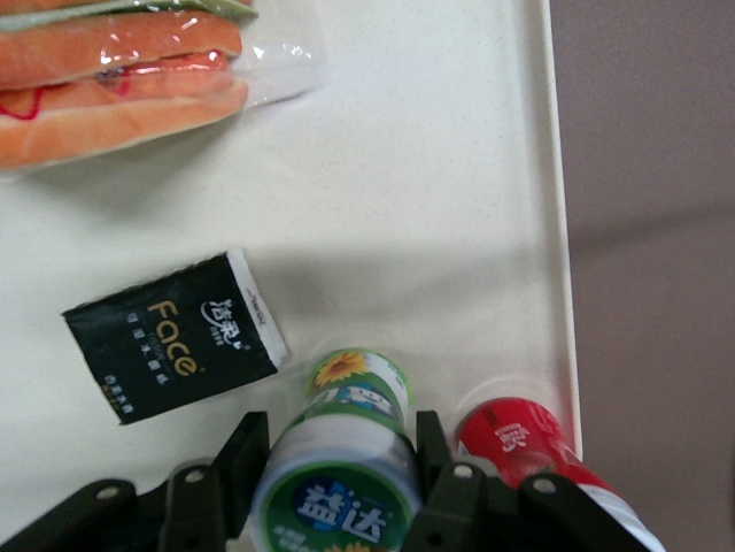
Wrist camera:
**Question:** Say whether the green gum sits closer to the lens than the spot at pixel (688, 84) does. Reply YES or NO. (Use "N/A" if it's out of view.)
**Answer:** YES

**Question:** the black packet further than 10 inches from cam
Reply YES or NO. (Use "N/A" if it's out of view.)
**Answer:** NO

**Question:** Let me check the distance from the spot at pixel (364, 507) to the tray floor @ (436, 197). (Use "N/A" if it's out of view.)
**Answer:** About 4.9 inches apart.

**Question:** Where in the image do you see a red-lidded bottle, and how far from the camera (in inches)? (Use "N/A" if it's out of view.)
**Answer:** (517, 442), 7.2 inches

